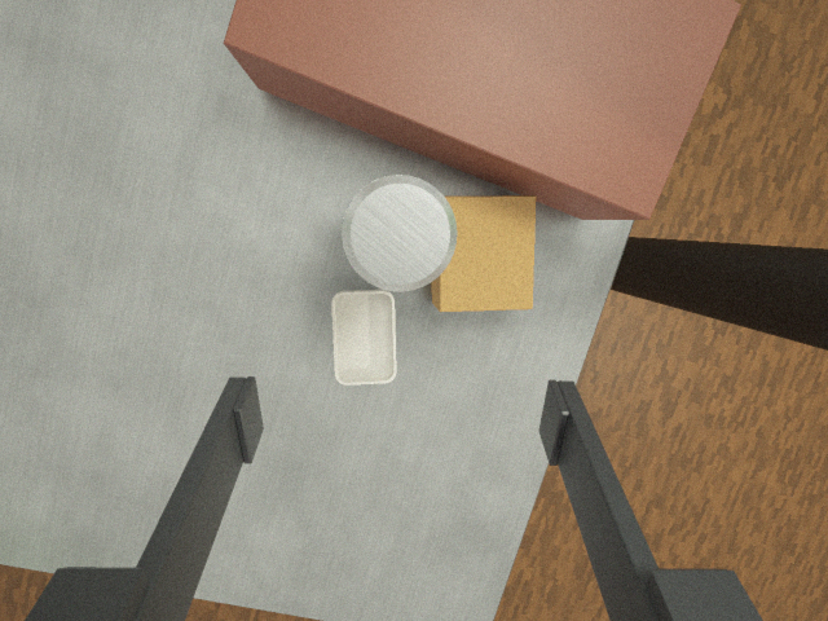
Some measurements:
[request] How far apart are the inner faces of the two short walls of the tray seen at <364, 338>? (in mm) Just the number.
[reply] 64
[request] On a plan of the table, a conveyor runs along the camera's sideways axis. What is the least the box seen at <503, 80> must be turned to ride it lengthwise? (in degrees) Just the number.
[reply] 21
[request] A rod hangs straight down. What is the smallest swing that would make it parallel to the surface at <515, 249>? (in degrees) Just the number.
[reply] 90
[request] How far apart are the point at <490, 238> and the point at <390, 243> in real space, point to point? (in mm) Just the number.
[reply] 117
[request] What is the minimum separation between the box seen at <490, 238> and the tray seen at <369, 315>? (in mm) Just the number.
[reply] 28
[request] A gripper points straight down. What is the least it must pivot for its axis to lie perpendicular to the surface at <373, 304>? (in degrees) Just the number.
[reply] 0
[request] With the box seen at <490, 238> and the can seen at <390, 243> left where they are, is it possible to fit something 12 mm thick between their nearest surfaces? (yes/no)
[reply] No
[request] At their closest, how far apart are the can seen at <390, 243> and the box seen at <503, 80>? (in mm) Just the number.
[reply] 30
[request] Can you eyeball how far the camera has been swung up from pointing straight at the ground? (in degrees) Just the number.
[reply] 12
